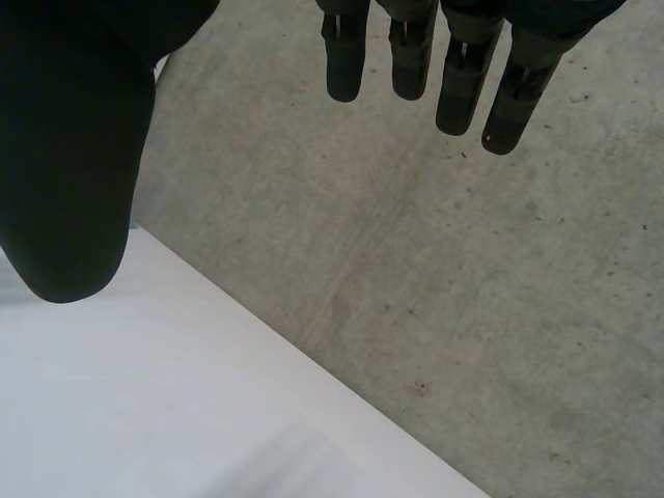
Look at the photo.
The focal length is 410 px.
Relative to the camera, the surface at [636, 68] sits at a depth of 567 mm.
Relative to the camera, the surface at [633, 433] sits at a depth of 548 mm.
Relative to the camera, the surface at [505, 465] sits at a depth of 602 mm.
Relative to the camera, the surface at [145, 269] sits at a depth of 696 mm.
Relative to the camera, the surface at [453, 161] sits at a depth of 652 mm.
